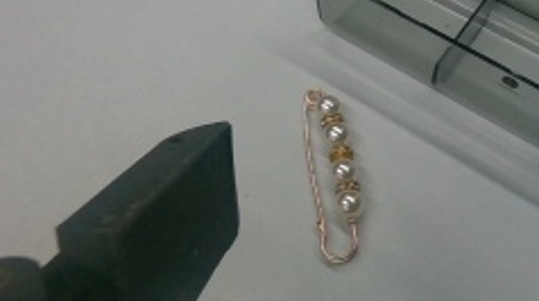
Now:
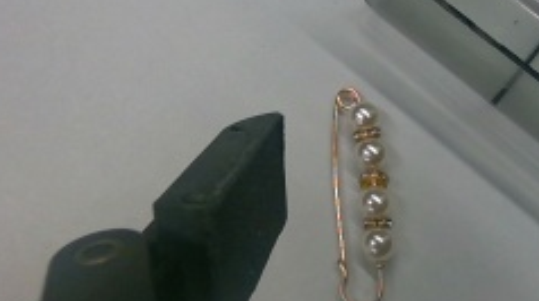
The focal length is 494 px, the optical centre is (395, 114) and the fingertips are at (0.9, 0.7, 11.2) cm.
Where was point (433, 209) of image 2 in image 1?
[394, 174]
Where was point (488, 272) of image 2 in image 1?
[447, 219]
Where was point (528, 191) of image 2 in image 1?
[474, 153]
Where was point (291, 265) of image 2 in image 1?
[275, 233]
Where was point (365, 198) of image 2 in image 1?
[335, 169]
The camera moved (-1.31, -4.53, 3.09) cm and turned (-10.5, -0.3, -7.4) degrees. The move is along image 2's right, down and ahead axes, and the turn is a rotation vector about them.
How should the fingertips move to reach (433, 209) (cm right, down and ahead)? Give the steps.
In image 1: (394, 174)
Lens distortion: small
Corrected for the turn = (394, 174) rotated by (10.5, 0.3, 7.4) degrees = (395, 83)
Disparity in y = 83 - 209 = -126 px
Pixels from centre = 83 - 114 = -31 px
Depth = (focal length × move down - pixels from centre × move ahead) / disparity = (494 × (-4.53) - (-31) × 3.09) / (-126) = (-2237.82 - (-95.79)) / (-126) = -2142.03 / (-126) = 17.0 cm
Right of the camera = (x - centre x) × depth / focal length = (433 - 395) × 17.0 / 494 = 1.3 cm
Down from the camera = (y - centre y) × depth / focal length = (209 - 114) × 17.0 / 494 = 3.3 cm
From the fingertips = (right, down, depth) - fingertips = (1.3, 3.3, 17.0) - (0.9, 0.7, 11.2) = (0.4, 2.6, 5.8) cm
If I closed now, would that point be between the fingertips? no
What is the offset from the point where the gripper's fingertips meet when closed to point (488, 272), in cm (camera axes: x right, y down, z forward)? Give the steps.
In image 1: (447, 219)
Lens distortion: small
Corrected for the turn = (447, 219) rotated by (10.5, 0.3, 7.4) degrees = (441, 133)
Disparity in y = 133 - 272 = -139 px
Pixels from centre = 133 - 114 = 19 px
Depth = (focal length × move down - pixels from centre × move ahead) / disparity = (494 × (-4.53) - 19 × 3.09) / (-139) = (-2237.82 - 58.71) / (-139) = -2296.53 / (-139) = 16.5 cm
Right of the camera = (x - centre x) × depth / focal length = (488 - 395) × 16.5 / 494 = 3.1 cm
Down from the camera = (y - centre y) × depth / focal length = (272 - 114) × 16.5 / 494 = 5.3 cm
From the fingertips = (right, down, depth) - fingertips = (3.1, 5.3, 16.5) - (0.9, 0.7, 11.2) = (2.2, 4.6, 5.3) cm
If I closed now, would that point be between the fingertips? no
